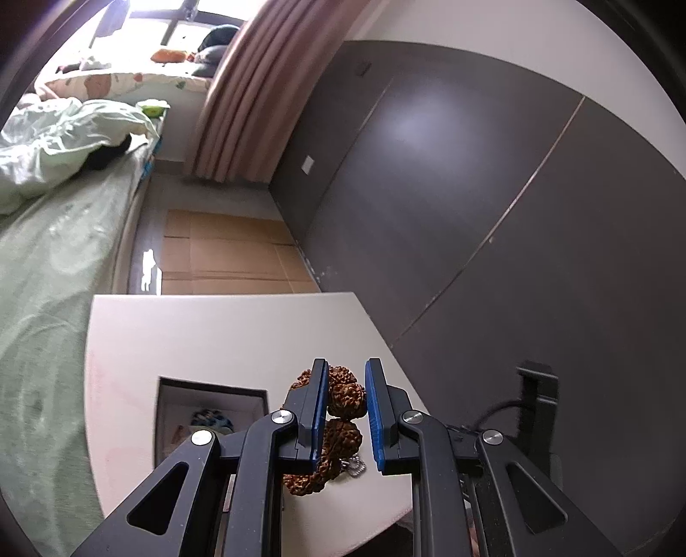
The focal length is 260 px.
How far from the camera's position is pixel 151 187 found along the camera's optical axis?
3.593ft

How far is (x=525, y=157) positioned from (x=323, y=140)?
3.270 feet

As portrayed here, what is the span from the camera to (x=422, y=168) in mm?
758

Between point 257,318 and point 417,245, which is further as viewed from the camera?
point 417,245

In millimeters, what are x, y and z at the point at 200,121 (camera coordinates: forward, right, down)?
(1032, -782, -956)

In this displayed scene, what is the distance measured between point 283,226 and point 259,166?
0.473 metres

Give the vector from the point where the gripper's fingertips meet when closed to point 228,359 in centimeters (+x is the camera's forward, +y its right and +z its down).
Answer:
(15.5, -13.8, 3.8)

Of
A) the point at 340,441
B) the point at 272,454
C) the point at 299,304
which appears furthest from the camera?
the point at 299,304

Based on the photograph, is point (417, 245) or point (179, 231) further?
point (179, 231)

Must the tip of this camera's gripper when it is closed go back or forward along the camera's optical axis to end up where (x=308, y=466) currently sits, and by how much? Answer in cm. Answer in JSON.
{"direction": "back", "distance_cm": 6.7}

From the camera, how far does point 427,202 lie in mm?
753

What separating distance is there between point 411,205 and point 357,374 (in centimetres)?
62.6

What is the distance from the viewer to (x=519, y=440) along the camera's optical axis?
0.135m

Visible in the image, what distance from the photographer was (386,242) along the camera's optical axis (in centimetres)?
88.5

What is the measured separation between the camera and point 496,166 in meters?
0.566

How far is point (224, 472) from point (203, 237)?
1.208 metres

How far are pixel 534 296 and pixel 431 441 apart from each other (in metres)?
0.625

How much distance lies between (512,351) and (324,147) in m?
1.195

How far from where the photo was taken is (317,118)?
3.999 feet

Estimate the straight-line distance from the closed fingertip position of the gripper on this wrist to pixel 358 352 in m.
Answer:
0.270

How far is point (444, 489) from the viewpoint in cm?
4.5

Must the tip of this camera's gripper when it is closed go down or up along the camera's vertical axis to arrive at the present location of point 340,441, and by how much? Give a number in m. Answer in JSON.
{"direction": "down", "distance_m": 0.028}

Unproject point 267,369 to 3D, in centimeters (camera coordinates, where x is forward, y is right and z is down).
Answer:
(30.4, -9.5, 8.8)

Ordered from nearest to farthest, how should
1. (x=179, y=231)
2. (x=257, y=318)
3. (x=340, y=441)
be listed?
(x=340, y=441), (x=257, y=318), (x=179, y=231)

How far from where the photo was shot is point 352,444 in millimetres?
105

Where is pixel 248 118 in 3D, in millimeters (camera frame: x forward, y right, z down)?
(1163, -549, -1016)

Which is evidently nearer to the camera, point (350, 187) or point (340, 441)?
point (340, 441)
